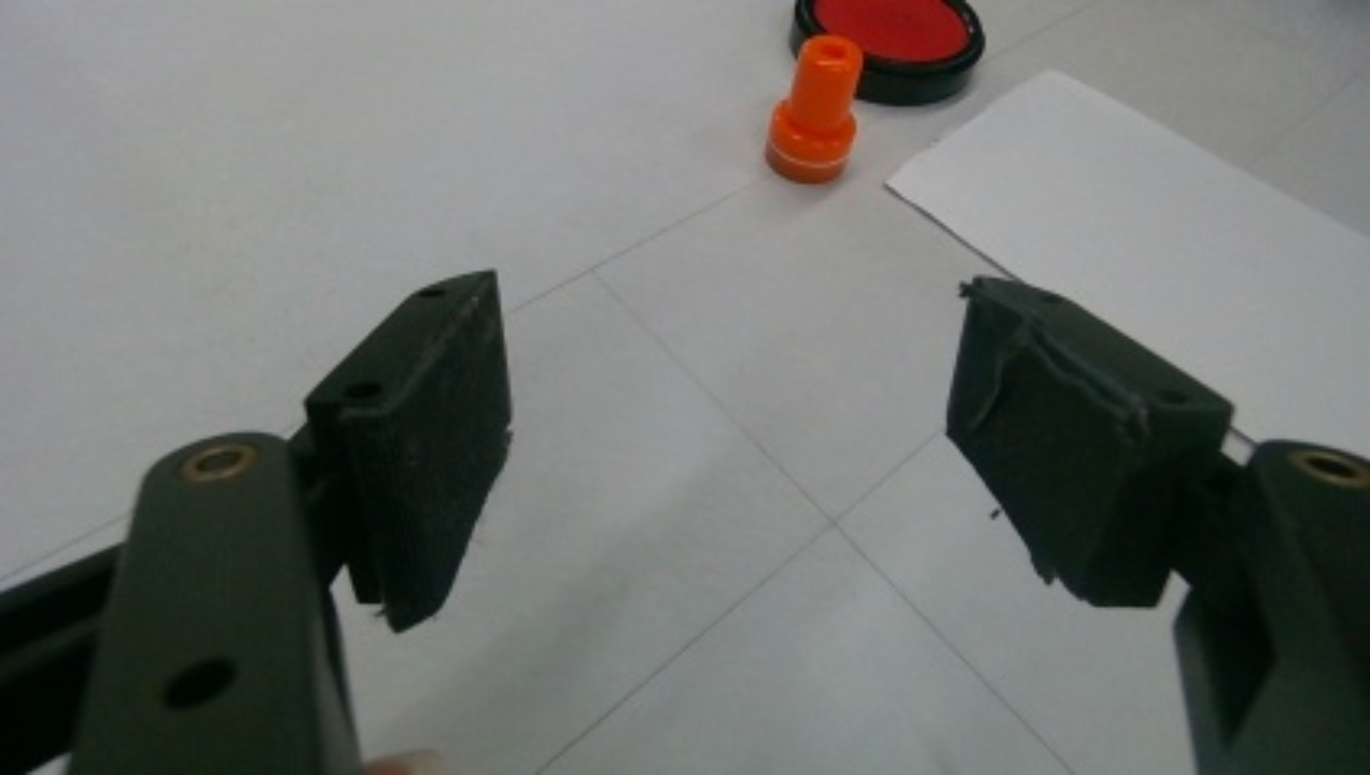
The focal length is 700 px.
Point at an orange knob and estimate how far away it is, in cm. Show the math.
Position in the image: (812, 121)
Opposite edges: (781, 103), (851, 115)
Apparent span = sqrt((851 - 781)^2 + (115 - 103)^2) = 71 px
Physical span ≈ 2.1 cm
Distance from the camera = focal length * physical span / apparent span = 700 * 2.1 / 71 = 20.7 cm
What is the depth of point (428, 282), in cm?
18.2
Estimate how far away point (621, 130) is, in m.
0.22
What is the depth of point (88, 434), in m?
0.15
